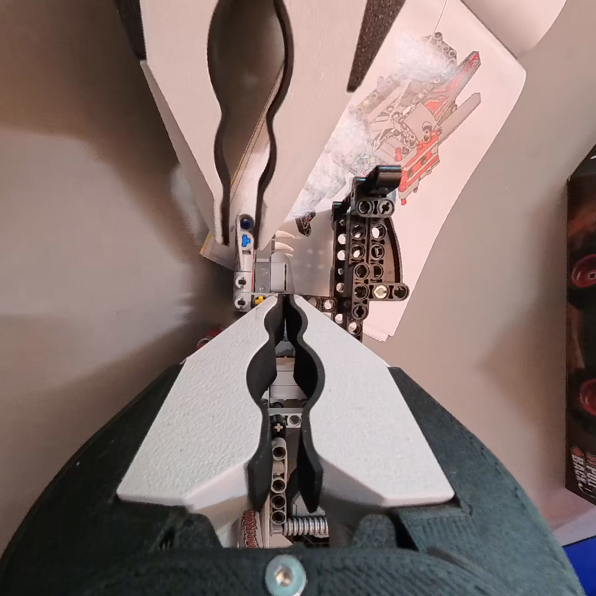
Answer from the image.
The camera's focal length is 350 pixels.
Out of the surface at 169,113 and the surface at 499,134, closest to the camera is the surface at 169,113.
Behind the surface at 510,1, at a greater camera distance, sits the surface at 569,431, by 7.4 centimetres.
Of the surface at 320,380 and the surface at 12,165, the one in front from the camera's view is the surface at 320,380.
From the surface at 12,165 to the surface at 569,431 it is 41.8 centimetres.
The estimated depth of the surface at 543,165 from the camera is 26.2 centimetres.
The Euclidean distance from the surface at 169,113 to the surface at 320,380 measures 9.8 centimetres.
